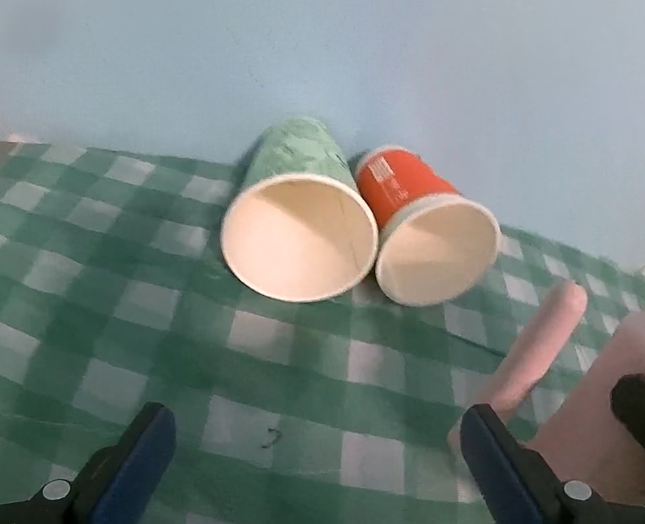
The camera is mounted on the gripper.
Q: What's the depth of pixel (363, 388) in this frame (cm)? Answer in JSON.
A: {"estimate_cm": 22.3}
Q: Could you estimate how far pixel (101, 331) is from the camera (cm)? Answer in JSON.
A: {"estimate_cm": 20.0}
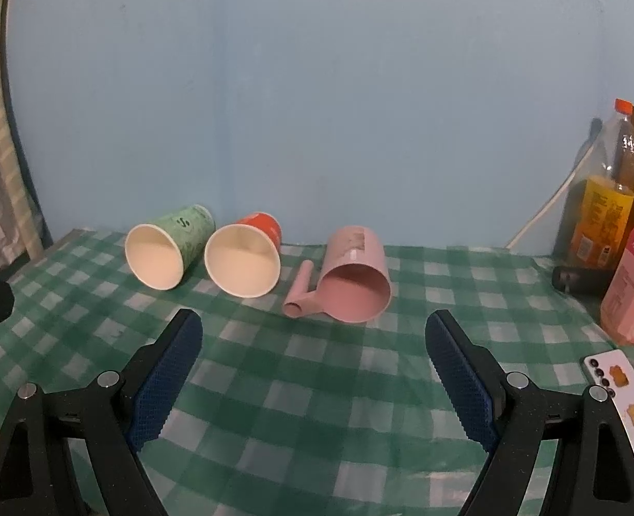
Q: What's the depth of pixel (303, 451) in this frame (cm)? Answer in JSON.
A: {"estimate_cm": 20.8}
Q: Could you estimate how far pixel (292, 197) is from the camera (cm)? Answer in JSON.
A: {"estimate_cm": 44.7}
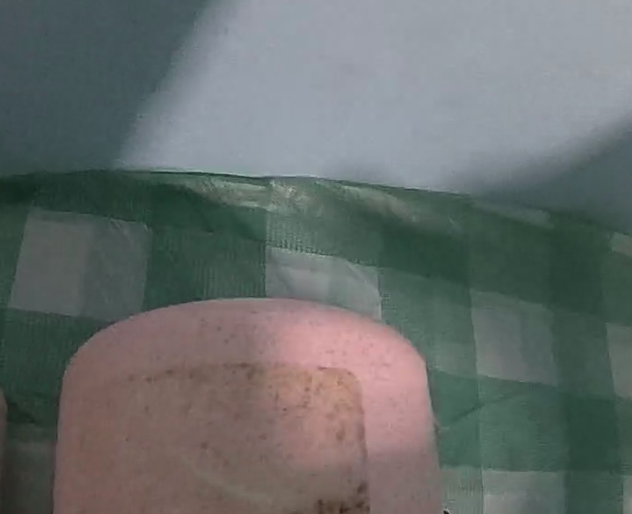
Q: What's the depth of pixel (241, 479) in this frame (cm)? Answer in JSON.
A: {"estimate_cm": 6.7}
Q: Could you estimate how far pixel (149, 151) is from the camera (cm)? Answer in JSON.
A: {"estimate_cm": 15.1}
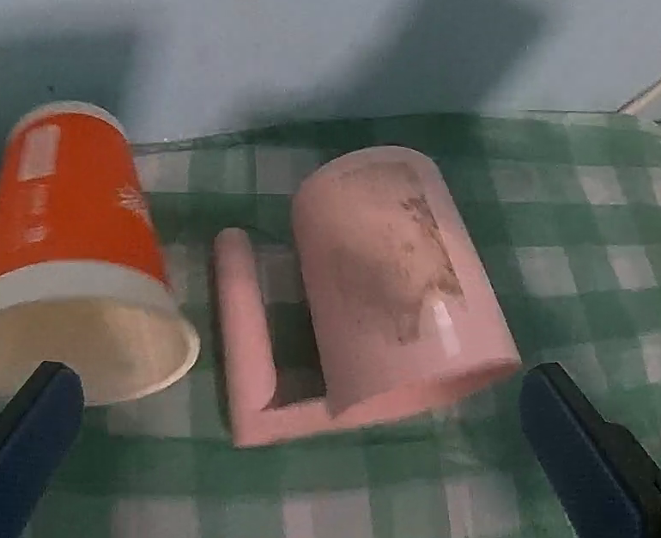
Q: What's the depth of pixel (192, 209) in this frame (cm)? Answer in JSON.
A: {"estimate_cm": 25.7}
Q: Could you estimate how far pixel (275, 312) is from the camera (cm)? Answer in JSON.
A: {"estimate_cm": 24.2}
